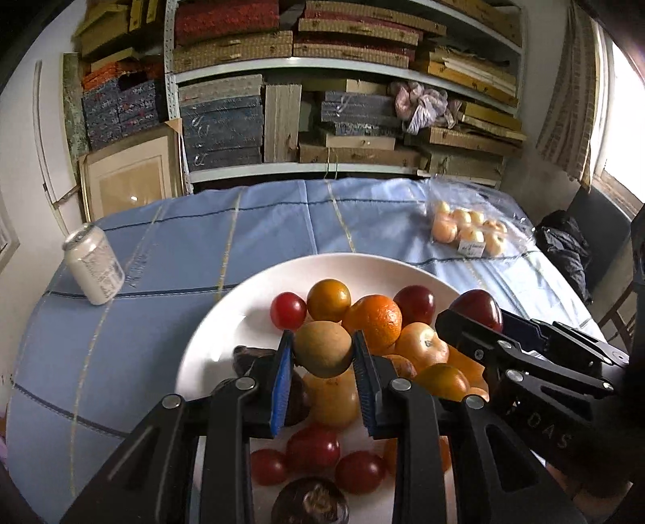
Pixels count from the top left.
The direct distance between the surface at (x=365, y=78) and the surface at (x=435, y=290) works out to 120 centimetres.
The surface at (x=462, y=113) lies at roughly 90 centimetres from the camera.
The 3D distance between the surface at (x=462, y=113) and the surface at (x=478, y=314) comes to 127 centimetres.
The surface at (x=211, y=281) appears at a camera distance of 25 centimetres.
